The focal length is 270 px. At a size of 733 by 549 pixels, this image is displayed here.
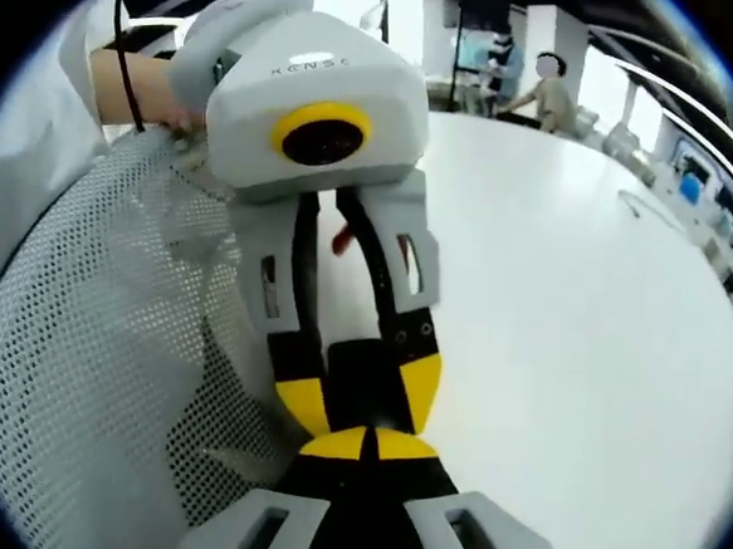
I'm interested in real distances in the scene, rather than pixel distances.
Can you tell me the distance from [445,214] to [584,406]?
220 mm

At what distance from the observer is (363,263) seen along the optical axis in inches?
8.48

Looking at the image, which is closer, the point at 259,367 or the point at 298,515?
the point at 298,515

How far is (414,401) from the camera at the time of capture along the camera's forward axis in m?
0.107

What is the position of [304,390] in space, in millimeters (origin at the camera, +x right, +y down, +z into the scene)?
(-26, 48, 102)

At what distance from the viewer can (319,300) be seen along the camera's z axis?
0.623 feet

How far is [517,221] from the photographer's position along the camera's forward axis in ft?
0.861

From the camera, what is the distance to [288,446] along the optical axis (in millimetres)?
123

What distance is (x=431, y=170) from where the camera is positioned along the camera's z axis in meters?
0.341

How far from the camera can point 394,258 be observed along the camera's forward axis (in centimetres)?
10.7

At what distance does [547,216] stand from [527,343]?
0.202 meters

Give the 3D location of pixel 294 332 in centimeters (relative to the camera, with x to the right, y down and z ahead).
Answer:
(-2.9, 2.3, 10.3)

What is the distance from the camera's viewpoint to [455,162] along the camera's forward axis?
1.196ft

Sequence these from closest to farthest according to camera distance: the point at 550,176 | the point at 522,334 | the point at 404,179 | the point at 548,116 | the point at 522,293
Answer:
the point at 404,179 < the point at 522,334 < the point at 522,293 < the point at 550,176 < the point at 548,116

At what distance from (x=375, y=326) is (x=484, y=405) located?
8.8cm

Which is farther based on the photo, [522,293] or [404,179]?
[522,293]

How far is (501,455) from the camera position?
4.41 inches

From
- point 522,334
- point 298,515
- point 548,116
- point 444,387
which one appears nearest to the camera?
point 298,515

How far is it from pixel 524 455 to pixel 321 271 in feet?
0.643

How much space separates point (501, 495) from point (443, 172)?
0.357m

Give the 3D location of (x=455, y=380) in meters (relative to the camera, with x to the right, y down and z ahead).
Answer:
(0.055, 0.064, 0.148)

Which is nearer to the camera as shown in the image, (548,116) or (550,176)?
(550,176)

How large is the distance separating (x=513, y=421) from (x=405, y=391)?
0.274ft
